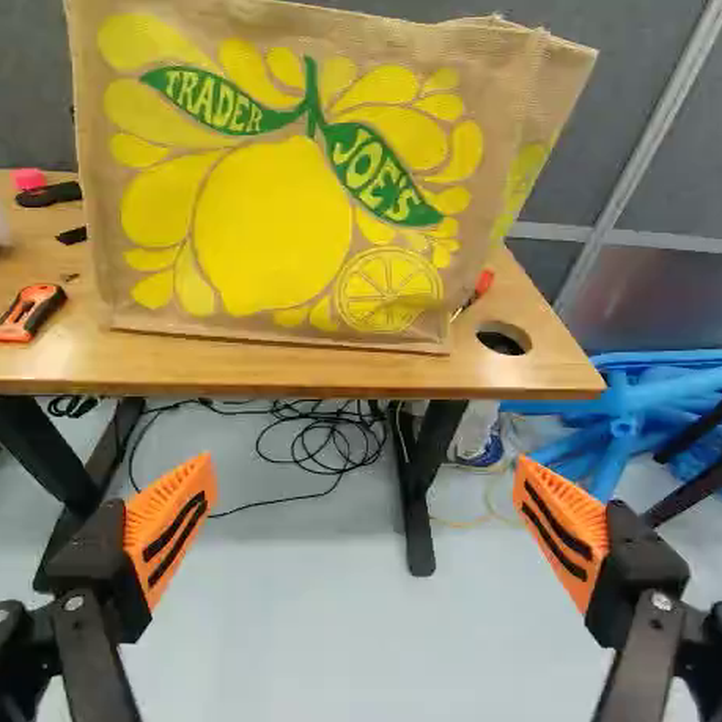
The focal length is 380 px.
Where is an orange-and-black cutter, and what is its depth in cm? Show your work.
Location: (27, 312)
Edge pixels: (3, 342), (52, 284)
Size in the image = sqrt((52 - 3)**2 + (342 - 284)**2) = 76 px
Physical size ~ 9.3 cm
Distance = focal length * physical size / size in the image = 380 * 9.3 / 76 = 46.5 cm
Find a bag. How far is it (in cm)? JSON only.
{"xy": [288, 187], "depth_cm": 39.6}
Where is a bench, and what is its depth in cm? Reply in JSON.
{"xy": [318, 370], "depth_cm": 44.6}
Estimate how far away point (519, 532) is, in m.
1.079
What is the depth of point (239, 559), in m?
0.963
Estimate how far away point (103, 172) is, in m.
0.359
